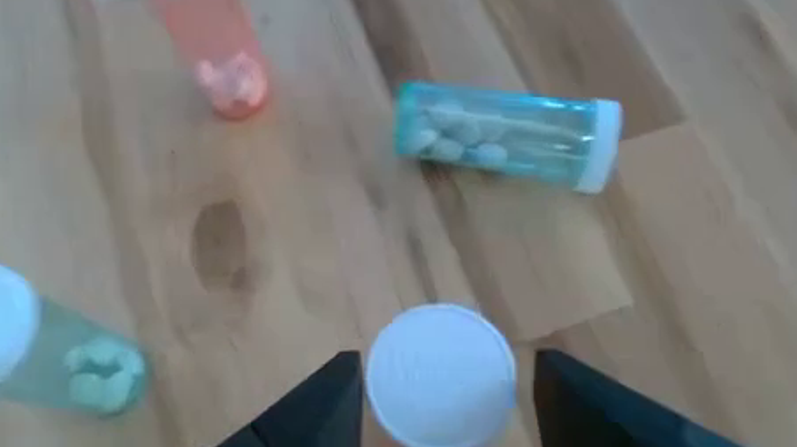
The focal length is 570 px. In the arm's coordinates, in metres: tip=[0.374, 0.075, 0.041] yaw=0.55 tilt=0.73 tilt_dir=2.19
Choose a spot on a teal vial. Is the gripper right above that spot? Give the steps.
Teal vial: pixel (508, 128)
Where the gripper would land: (460, 373)
Error right in the image ≈ 0.017 m
Error up in the image ≈ 0.080 m
Image right, in the arm's axes = (cos(yaw), sin(yaw)) = (cos(0.55), sin(0.55)) = (0.853, 0.523)
Image up, in the arm's axes = (-sin(yaw), cos(yaw)) = (-0.523, 0.853)
Move = error right × image right + error up × image up = 0.017 × (0.853, 0.523) + 0.080 × (-0.523, 0.853) = (-0.027, 0.077) m
Target = tip + move = (0.374, 0.075) + (-0.027, 0.077) = (0.347, 0.152) m
Length of the move = √((-0.027)² + 0.077²) = 0.082 m
Lined up (within 0.02 m)? 0.082 ≥ 0.02, so no
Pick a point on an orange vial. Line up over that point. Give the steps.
Orange vial: pixel (209, 36)
Where the gripper would land: (460, 373)
Error right in the image ≈ -0.066 m
Error up in the image ≈ 0.095 m
Image right, in the arm's axes = (cos(yaw), sin(yaw)) = (cos(0.55), sin(0.55)) = (0.853, 0.523)
Image up, in the arm's axes = (-sin(yaw), cos(yaw)) = (-0.523, 0.853)
Move = error right × image right + error up × image up = -0.066 × (0.853, 0.523) + 0.095 × (-0.523, 0.853) = (-0.106, 0.047) m
Target = tip + move = (0.374, 0.075) + (-0.106, 0.047) = (0.268, 0.122) m
Length of the move = √((-0.106)² + 0.047²) = 0.116 m
Lined up before the move (within 0.02 m)? 0.116 ≥ 0.02, so no
